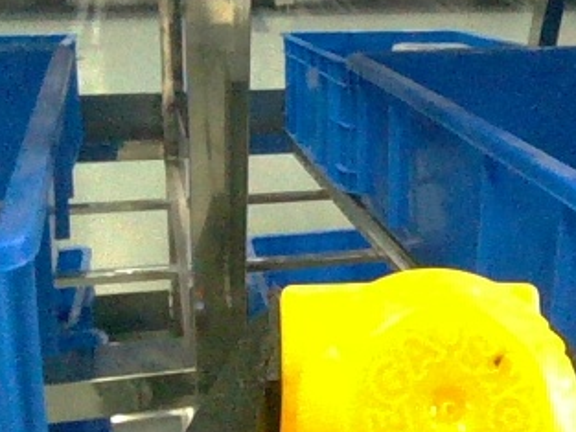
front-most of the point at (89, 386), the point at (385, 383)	the point at (385, 383)
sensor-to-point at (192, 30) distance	43.2 cm
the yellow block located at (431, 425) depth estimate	6.6 cm
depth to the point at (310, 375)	7.3 cm
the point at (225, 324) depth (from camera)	53.3 cm
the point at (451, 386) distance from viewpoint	6.7 cm
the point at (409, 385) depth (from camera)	6.7 cm
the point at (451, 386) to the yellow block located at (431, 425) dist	0.4 cm
